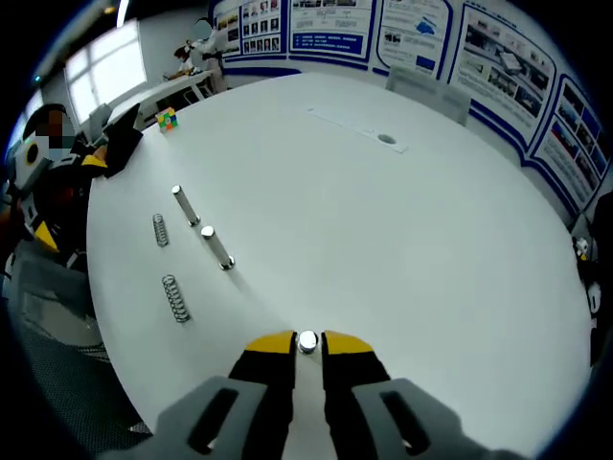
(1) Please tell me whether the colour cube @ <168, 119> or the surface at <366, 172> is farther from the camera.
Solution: The colour cube @ <168, 119>
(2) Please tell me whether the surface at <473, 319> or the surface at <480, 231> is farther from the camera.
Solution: The surface at <480, 231>
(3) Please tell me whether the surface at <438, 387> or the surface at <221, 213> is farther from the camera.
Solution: The surface at <221, 213>
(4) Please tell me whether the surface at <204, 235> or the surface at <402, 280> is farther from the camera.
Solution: The surface at <402, 280>
